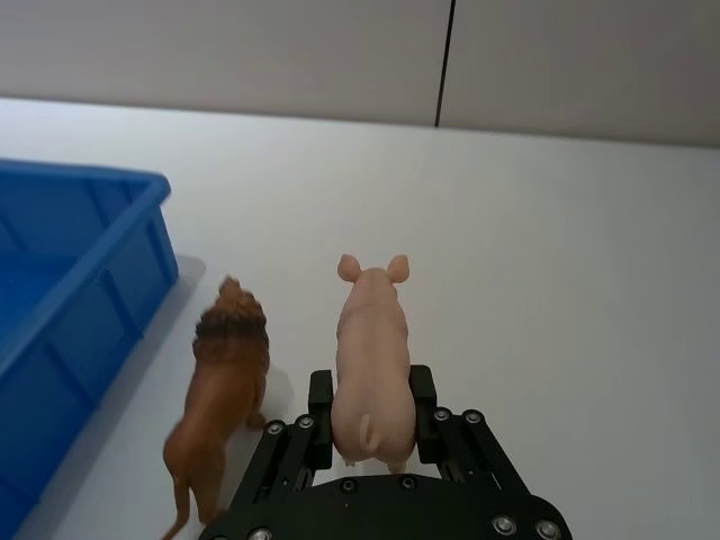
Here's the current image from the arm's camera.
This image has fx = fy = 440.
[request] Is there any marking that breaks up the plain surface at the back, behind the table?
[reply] Yes, a thin dark line runs nearly vertically down it to the edge of the white surface.
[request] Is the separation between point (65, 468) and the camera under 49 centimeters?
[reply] Yes.
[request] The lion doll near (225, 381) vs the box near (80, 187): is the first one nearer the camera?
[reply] Yes.
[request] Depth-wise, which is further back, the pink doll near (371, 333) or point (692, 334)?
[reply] point (692, 334)
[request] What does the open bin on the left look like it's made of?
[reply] Molded plastic
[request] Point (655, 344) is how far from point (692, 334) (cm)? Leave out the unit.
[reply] 2.9
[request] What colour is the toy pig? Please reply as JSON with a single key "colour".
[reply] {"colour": "pink"}
